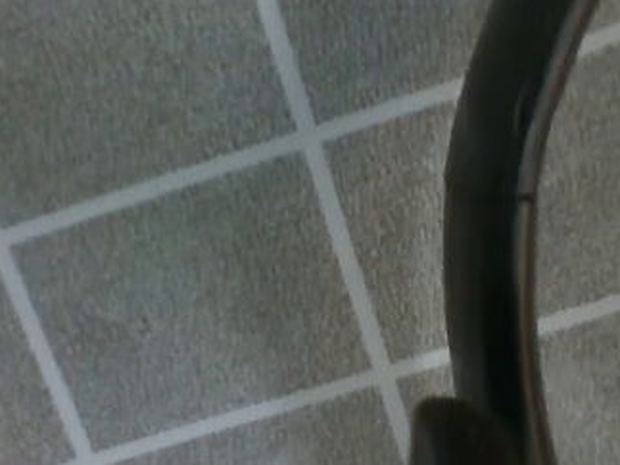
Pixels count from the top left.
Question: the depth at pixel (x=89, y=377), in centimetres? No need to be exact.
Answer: Approx. 17 cm.

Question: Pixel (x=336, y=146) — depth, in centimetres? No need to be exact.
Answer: Approx. 16 cm.

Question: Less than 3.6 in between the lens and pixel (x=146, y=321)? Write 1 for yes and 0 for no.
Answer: 0

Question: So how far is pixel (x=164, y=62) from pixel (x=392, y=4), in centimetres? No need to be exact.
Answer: Approx. 3 cm.

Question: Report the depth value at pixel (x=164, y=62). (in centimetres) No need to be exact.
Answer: Approx. 16 cm.

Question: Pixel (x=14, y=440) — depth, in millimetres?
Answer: Approx. 169 mm.

